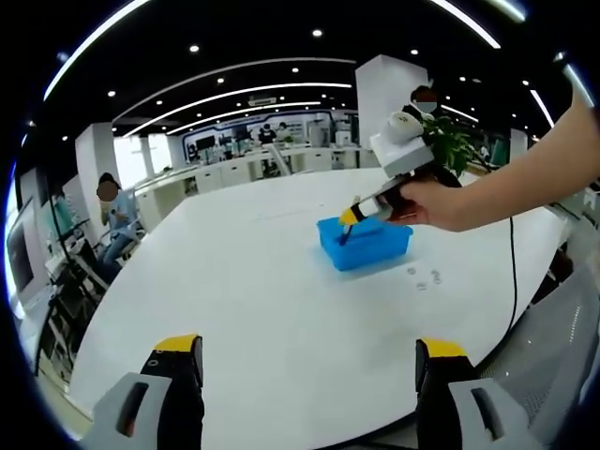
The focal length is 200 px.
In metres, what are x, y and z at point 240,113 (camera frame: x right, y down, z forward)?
(-1.960, -3.621, 4.446)

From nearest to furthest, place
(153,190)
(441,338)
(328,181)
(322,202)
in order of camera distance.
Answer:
1. (441,338)
2. (322,202)
3. (328,181)
4. (153,190)

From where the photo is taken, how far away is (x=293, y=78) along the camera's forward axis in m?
3.45

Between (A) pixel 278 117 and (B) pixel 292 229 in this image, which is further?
(A) pixel 278 117

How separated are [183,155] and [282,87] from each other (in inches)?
145.95

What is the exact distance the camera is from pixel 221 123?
14.865 feet

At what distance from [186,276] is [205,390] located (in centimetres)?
27.1

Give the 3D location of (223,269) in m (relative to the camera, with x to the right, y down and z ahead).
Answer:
(-0.180, 0.056, 0.382)

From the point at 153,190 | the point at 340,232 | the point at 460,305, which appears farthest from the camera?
the point at 153,190

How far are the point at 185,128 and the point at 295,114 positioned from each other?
3471mm

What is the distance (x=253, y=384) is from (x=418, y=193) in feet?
0.97

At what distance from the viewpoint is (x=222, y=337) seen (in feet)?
0.79

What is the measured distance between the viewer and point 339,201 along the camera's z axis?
0.67 metres

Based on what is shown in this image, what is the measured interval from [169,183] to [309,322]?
3.20 m

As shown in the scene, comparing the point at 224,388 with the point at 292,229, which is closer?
the point at 224,388

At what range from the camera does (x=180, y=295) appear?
1.032 feet

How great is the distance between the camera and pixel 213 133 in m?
4.65

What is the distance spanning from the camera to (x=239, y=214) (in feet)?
2.11

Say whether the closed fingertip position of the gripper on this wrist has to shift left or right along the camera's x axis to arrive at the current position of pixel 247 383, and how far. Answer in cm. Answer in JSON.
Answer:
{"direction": "left", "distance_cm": 7.7}

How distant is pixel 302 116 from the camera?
4.60 metres

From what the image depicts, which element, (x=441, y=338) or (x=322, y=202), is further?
(x=322, y=202)

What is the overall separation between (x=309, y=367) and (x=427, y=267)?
278 mm

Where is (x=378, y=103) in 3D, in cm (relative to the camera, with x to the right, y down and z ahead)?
(118.5, -242.1, 266.6)

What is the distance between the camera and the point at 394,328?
234 mm

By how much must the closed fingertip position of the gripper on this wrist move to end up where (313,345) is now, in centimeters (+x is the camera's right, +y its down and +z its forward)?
(0.1, 7.3, 11.2)

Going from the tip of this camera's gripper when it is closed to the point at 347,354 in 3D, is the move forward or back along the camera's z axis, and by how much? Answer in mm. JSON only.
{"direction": "forward", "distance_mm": 96}

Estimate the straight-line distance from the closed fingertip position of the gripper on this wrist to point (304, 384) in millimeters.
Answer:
122
